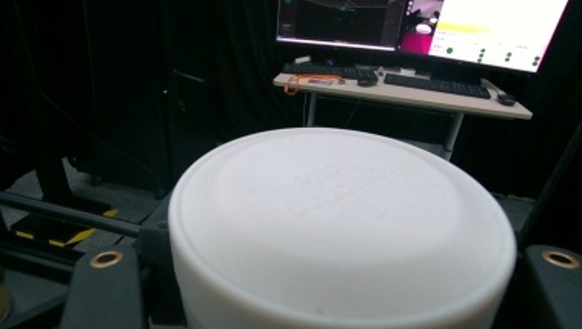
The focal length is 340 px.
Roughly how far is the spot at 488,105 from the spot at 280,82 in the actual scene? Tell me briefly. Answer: That's roughly 0.82 meters.
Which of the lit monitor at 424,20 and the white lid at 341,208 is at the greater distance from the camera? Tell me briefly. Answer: Farther: the lit monitor
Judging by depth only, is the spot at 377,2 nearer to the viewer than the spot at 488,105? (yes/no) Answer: no
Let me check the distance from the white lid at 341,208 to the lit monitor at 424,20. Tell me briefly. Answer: The distance is about 1.72 meters.
